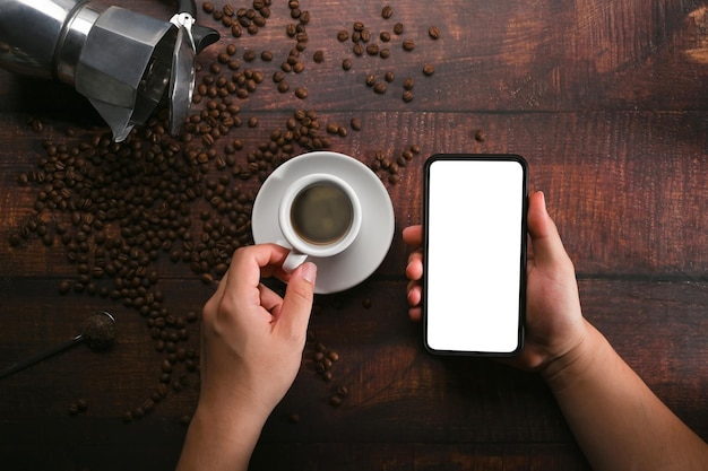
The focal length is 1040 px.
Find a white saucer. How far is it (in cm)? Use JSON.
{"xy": [370, 225], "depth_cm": 83.6}
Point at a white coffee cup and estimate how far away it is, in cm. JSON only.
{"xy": [318, 218], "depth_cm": 83.4}
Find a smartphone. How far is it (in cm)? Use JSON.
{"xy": [475, 254], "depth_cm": 78.4}
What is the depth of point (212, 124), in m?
0.883
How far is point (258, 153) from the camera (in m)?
0.878
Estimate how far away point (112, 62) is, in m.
0.810
